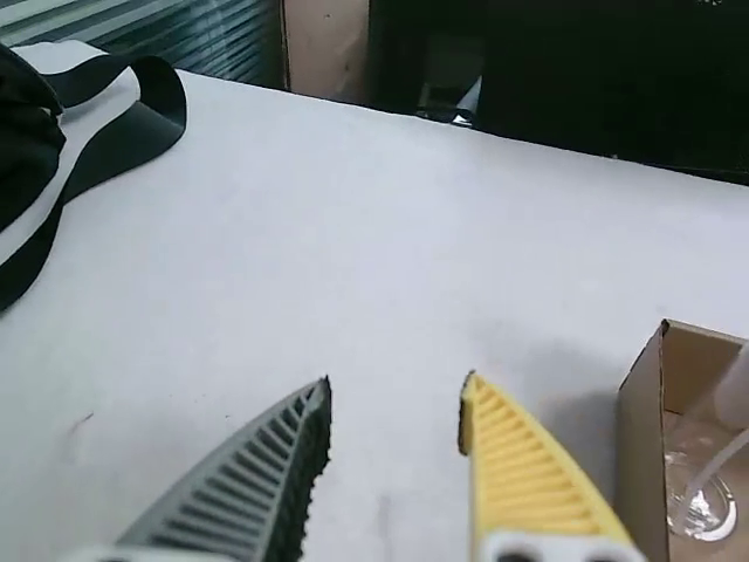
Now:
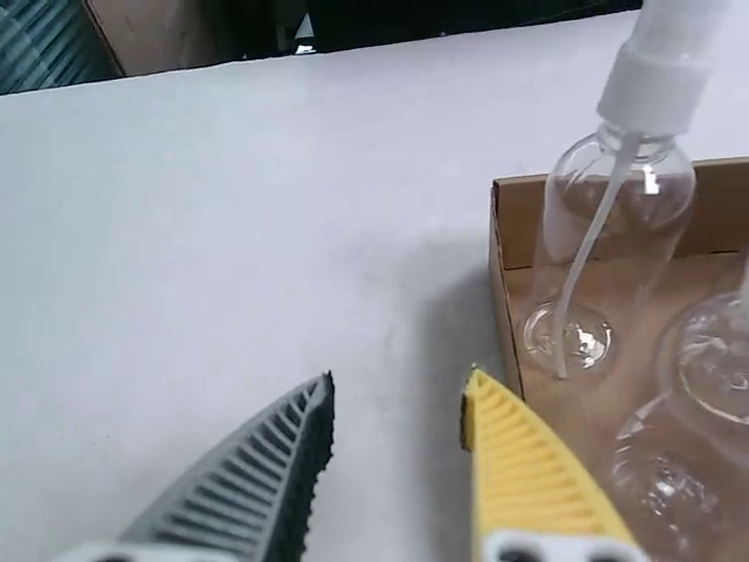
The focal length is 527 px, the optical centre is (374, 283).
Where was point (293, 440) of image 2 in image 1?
on the gripper
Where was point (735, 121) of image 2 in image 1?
out of view
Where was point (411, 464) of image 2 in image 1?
hidden
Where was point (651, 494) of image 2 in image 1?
out of view
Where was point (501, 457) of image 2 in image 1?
on the gripper
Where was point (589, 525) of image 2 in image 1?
on the gripper
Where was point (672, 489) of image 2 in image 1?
out of view
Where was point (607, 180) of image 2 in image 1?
out of view
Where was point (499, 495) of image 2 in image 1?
on the gripper
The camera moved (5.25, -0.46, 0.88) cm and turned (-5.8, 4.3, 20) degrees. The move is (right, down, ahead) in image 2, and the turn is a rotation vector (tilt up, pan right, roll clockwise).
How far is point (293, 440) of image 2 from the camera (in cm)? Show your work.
Match in image 1: it moves with the camera, so can't triangulate
Depth by eye ≈ 10.7 cm
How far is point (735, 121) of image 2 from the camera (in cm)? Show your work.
Match in image 1: out of view, so can't triangulate
Depth by eye ≈ 32.5 cm
